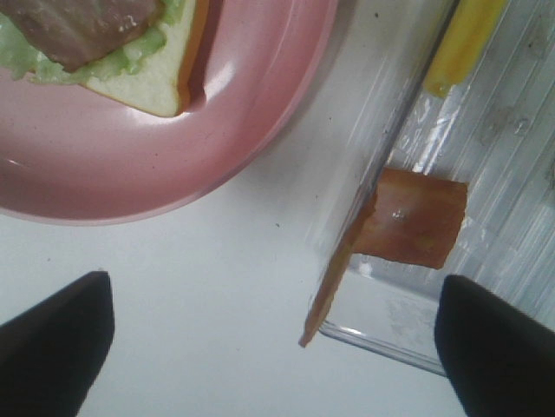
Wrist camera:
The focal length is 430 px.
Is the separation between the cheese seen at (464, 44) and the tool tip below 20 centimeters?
Yes.
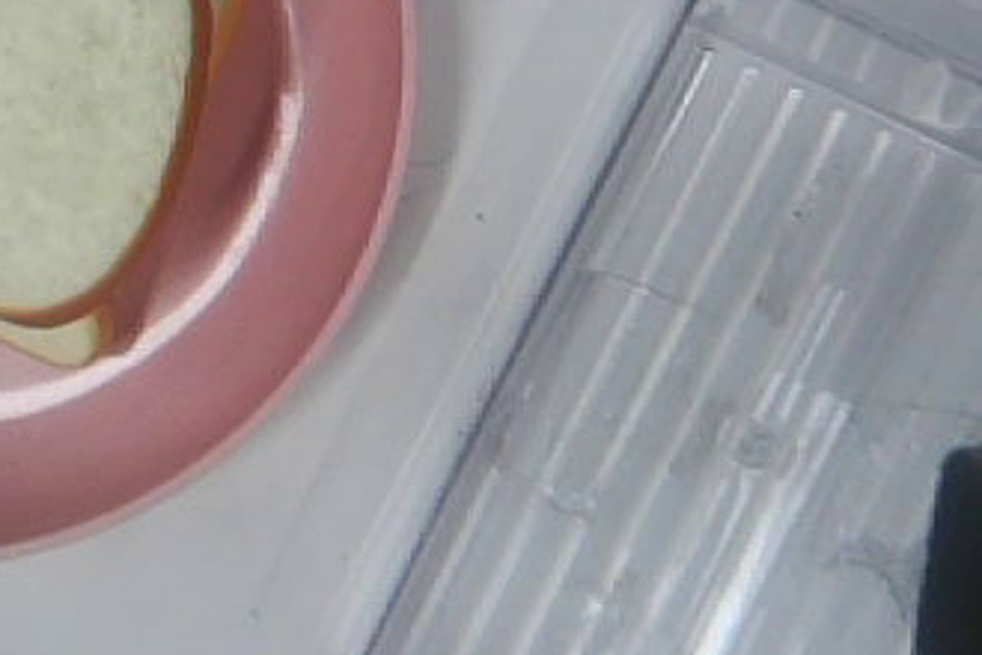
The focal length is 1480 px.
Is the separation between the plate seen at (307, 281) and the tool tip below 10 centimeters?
No.
